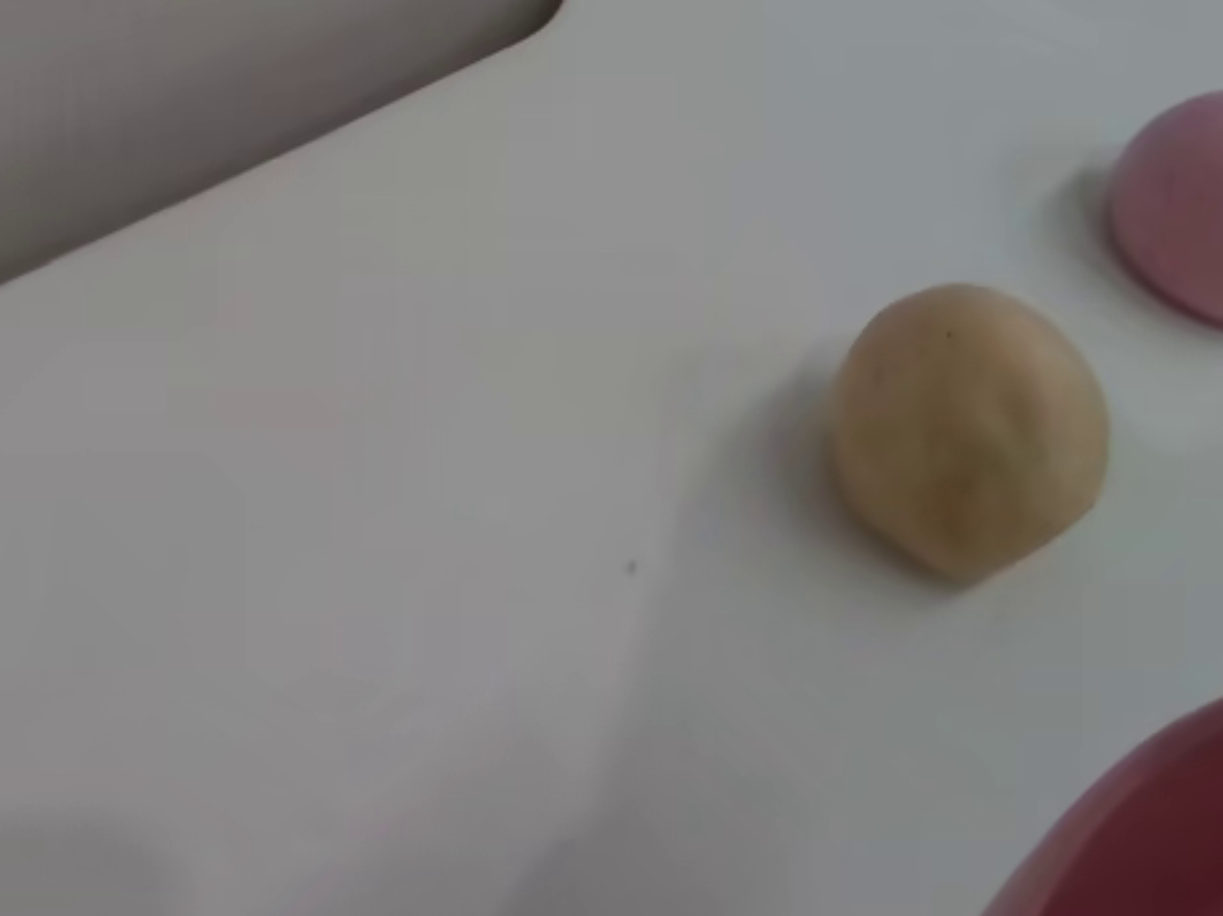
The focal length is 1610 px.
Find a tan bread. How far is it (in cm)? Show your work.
Position in the image: (969, 415)
Opposite edges: (864, 329), (1064, 530)
Apparent size = sqrt((1064 - 864)**2 + (530 - 329)**2) = 284 px
True size ~ 6.1 cm
Distance from the camera = focal length * true size / apparent size = 1610 * 6.1 / 284 = 34.6 cm
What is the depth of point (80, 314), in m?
0.360
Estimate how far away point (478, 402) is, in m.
0.369
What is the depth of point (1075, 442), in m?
0.342
